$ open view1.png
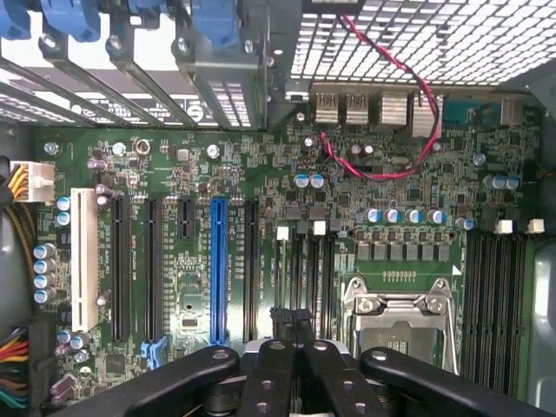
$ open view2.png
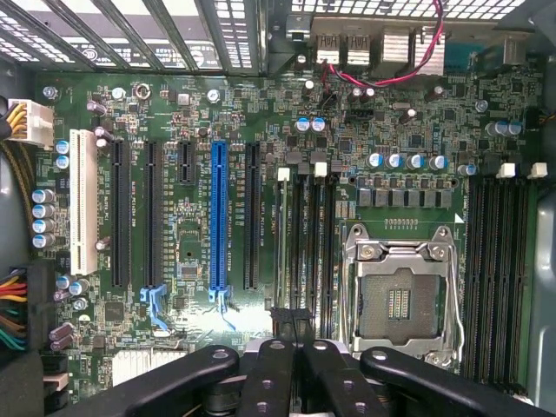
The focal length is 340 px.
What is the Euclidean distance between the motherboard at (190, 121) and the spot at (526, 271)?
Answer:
23.8 cm
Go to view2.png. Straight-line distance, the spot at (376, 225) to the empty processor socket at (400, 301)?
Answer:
5.1 cm
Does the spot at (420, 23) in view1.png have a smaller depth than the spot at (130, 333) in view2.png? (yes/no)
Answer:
yes
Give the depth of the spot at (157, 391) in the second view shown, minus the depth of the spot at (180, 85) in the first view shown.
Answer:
-5.3 cm
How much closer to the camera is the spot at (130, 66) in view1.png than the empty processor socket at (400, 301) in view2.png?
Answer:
10.9 cm
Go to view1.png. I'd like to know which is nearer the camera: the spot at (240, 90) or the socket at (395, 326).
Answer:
the spot at (240, 90)
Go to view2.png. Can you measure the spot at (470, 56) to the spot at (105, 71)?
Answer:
22.7 cm
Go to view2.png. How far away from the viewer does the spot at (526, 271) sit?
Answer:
22.3 cm
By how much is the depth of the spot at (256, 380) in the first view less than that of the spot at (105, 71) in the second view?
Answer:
12.4 cm
